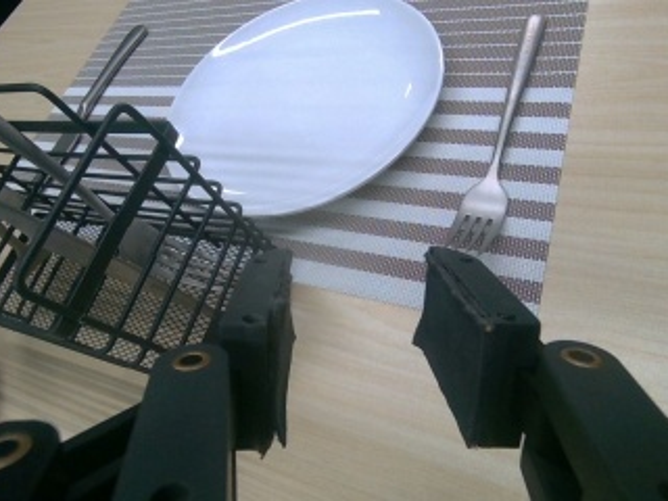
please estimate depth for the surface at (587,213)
Maybe 22.9cm.
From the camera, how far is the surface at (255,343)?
It's 7.3cm away.
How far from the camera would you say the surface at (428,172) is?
About 26.8cm.
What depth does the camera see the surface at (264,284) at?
I'd estimate 8.7cm.
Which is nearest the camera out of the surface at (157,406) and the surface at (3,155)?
The surface at (157,406), I think.
